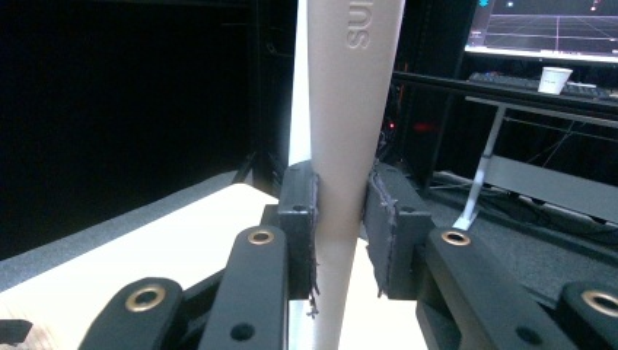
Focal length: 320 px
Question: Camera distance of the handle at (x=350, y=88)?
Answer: 0.076 meters.

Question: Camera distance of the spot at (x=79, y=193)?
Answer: 1.230 meters.

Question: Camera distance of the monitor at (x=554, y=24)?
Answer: 1.099 meters.

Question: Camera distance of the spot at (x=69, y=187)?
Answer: 1.196 meters.

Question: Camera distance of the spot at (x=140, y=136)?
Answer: 1.324 meters.

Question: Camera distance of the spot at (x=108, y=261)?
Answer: 0.482 meters.

